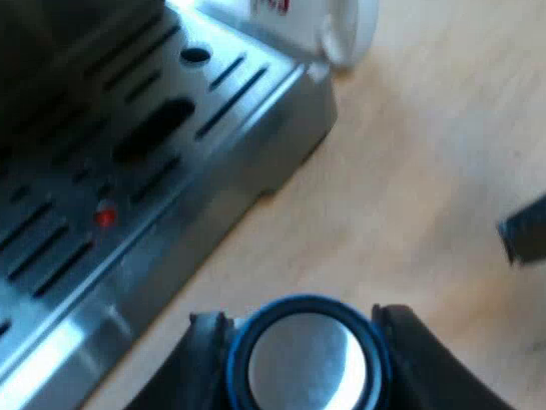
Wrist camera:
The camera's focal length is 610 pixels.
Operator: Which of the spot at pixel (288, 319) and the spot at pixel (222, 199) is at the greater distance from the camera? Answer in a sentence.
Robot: The spot at pixel (222, 199) is more distant.
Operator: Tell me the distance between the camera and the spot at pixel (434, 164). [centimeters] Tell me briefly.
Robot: 38.7 centimetres.
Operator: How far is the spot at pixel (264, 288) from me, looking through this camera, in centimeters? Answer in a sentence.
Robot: The depth is 33.1 centimetres.
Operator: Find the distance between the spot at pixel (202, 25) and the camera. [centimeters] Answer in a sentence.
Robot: I'd say 37.6 centimetres.
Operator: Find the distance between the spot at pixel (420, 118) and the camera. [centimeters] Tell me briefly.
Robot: Somewhere near 41.2 centimetres.
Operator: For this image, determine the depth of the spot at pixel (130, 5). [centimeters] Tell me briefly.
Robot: Estimated at 38.1 centimetres.
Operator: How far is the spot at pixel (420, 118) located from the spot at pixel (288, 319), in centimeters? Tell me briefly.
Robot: About 34.2 centimetres.
